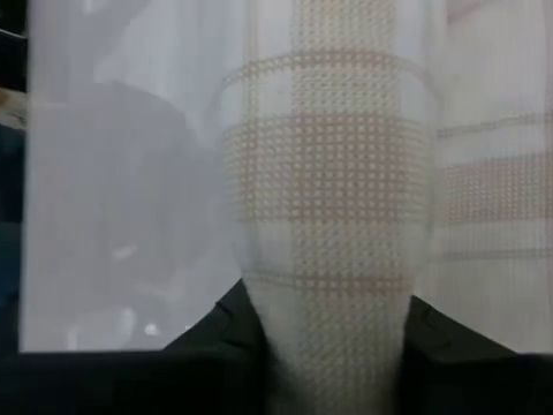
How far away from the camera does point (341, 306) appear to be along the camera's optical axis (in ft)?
0.21

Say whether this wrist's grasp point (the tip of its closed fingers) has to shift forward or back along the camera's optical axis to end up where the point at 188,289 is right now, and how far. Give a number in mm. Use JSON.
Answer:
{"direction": "forward", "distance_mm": 77}

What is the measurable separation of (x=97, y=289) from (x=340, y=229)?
207 millimetres

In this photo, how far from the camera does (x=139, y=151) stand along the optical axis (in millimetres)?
205

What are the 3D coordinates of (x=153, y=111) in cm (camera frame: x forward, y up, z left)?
(19.9, 5.1, 6.5)

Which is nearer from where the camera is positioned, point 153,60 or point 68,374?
point 68,374

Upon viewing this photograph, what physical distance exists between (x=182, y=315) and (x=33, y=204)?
15.8 centimetres

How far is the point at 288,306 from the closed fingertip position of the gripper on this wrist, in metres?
0.04

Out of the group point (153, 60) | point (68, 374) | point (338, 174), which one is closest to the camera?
point (68, 374)

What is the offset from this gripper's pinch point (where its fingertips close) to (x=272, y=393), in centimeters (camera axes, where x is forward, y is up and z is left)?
(-3.7, -1.7, 1.2)

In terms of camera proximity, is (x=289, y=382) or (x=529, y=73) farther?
(x=529, y=73)

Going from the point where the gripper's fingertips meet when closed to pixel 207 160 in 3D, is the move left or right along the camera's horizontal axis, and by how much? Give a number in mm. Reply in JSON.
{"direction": "left", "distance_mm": 44}

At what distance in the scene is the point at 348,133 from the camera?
65mm

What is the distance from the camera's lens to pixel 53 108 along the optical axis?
0.25 metres

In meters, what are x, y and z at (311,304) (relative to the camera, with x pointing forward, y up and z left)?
(0.066, -0.017, -0.006)

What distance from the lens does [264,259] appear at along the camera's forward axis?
0.07m

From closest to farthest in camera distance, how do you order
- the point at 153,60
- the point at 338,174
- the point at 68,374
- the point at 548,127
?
the point at 68,374, the point at 338,174, the point at 548,127, the point at 153,60

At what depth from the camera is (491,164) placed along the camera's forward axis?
117 millimetres

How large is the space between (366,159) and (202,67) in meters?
0.14

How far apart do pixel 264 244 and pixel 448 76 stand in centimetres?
9.5

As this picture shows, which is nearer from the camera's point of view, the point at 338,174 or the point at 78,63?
the point at 338,174

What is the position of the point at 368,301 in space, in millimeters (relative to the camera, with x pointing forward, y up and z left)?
(65, -17, -16)

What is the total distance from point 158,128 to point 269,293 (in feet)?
0.50

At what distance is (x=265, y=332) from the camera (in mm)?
68

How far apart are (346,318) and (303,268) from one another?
1.2cm

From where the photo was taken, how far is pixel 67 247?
0.24 metres

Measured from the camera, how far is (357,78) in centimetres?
6.6
